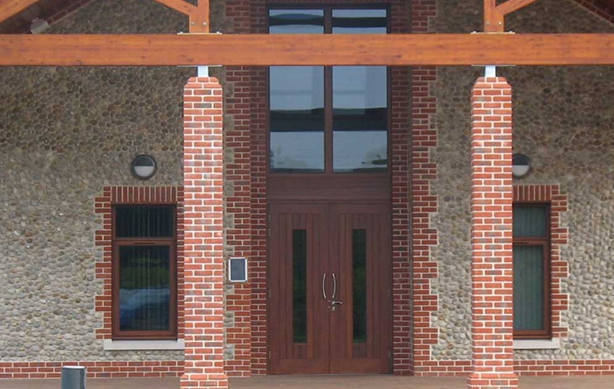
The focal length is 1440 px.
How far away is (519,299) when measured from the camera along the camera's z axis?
19.7m

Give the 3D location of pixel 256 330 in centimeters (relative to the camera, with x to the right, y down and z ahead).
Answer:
(-68, 181, 1936)

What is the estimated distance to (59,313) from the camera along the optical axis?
19246 millimetres

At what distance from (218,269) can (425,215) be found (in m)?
4.35

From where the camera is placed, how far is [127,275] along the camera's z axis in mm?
19530

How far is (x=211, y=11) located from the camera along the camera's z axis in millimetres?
19467

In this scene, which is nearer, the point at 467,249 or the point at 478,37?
the point at 478,37

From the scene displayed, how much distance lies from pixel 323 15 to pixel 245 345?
4.61 m

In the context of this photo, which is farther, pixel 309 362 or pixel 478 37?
pixel 309 362

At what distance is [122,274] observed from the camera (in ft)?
64.1

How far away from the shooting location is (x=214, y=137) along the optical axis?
52.0 ft

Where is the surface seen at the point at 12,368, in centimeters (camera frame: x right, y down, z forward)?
(-386, 229, 1915)

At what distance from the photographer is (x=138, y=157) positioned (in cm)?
1920

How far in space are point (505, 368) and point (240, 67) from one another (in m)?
5.49

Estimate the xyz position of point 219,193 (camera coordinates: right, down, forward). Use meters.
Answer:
(-0.96, -0.01, 15.84)

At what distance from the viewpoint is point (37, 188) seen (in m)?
19.2

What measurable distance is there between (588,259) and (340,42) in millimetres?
5679

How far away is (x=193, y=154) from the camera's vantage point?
15.8 metres

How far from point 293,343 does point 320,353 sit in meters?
0.40

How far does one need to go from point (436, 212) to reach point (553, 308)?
6.79 ft
